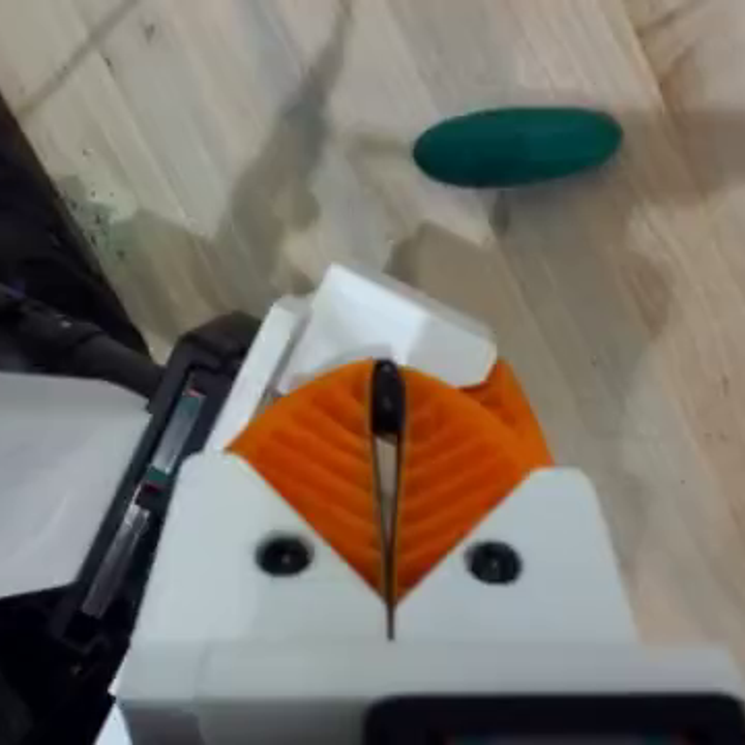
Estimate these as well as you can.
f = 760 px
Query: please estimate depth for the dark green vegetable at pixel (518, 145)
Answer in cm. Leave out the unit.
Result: 33.9
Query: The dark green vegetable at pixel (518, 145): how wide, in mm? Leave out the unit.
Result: 35
